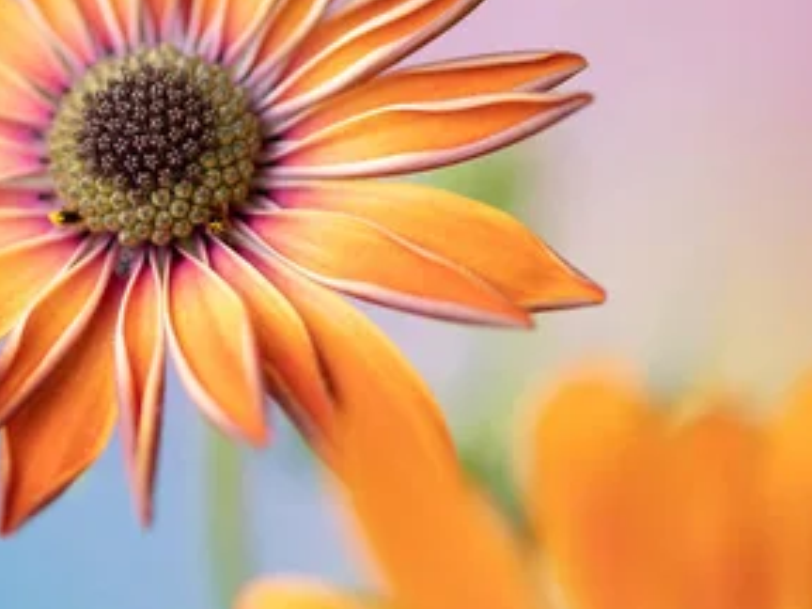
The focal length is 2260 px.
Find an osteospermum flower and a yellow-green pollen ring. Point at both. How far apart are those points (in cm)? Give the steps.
Osteospermum flower: pixel (128, 142), depth ≈ 14.5 cm
Yellow-green pollen ring: pixel (153, 148), depth ≈ 14.4 cm
Difference across the image ≈ 0.2 cm
Depth difference = 14.5 − 14.4 = 0.1 cm
Total distance = √(difference across the image² + depth difference²) = √(0.2² + 0.1²) = 0.2 cm
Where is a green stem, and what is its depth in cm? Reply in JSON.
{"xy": [226, 523], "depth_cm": 16.2}
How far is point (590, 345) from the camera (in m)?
0.166
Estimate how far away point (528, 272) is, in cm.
13.6
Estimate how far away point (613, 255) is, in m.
0.168
